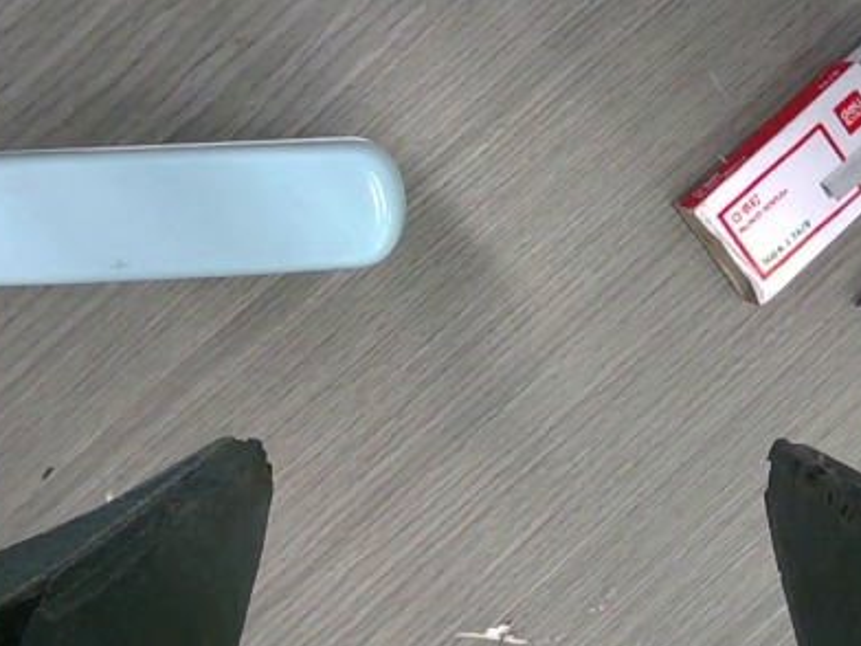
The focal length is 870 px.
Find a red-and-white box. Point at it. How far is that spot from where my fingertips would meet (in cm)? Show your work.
Where the fingertips would meet: pixel (514, 457), depth ≈ 14.9 cm
Red-and-white box: pixel (831, 150), depth ≈ 25.9 cm
Ahead = object depth - fingertip depth = 25.9 - 14.9 = 11.0 cm
Right of the fingertips ≈ 9.3 cm
Down from the fingertips ≈ -7.9 cm
Distance = sqrt(ahead^2 + right^2 + down^2) = sqrt(11.0^2 + 9.3^2 + (-7.9)^2) = 16.4 cm
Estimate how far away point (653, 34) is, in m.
0.249
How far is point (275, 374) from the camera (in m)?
0.244
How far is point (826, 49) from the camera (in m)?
0.264
